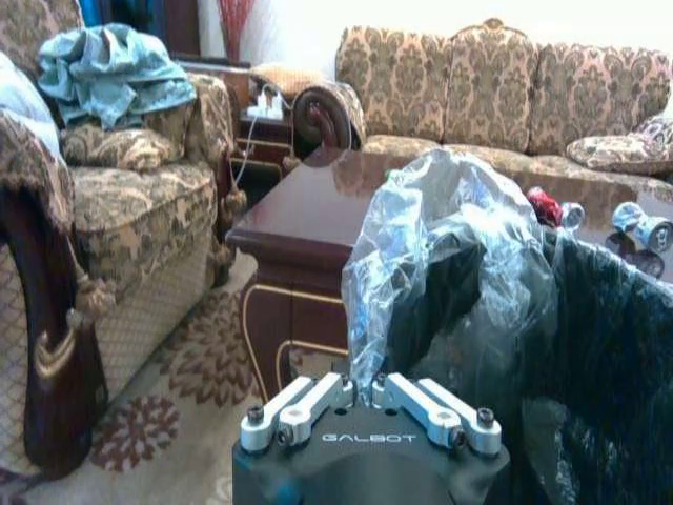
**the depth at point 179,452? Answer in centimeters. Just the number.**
92.5

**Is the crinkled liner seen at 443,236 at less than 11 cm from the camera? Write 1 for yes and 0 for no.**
0

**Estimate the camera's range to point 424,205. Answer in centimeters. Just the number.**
22.2

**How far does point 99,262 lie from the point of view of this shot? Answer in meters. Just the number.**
0.835

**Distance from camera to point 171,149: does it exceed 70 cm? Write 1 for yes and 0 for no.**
1

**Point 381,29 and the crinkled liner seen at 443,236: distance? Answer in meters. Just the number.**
2.328

